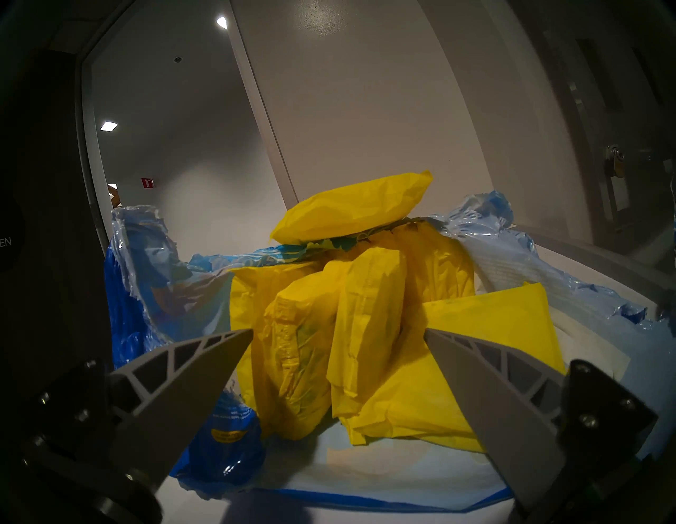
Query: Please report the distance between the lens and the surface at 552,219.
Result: around 12.3 in
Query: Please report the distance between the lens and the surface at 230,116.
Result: around 90.2 in
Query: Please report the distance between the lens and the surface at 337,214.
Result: around 5.9 in
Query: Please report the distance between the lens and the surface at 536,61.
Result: around 8.9 in
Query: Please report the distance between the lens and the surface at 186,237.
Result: around 109.3 in
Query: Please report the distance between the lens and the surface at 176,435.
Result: around 2.5 in
